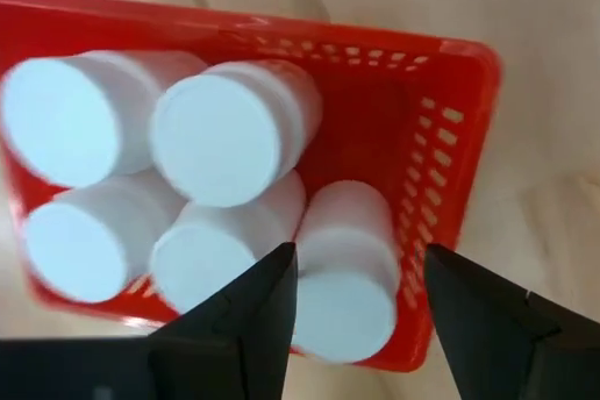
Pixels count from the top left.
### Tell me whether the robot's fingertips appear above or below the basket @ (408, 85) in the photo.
below

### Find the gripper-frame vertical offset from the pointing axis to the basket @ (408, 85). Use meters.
up 0.045 m

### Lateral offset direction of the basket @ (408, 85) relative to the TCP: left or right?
right

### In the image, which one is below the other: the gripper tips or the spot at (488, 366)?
the spot at (488, 366)

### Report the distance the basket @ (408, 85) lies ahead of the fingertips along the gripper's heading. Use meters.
0.060 m

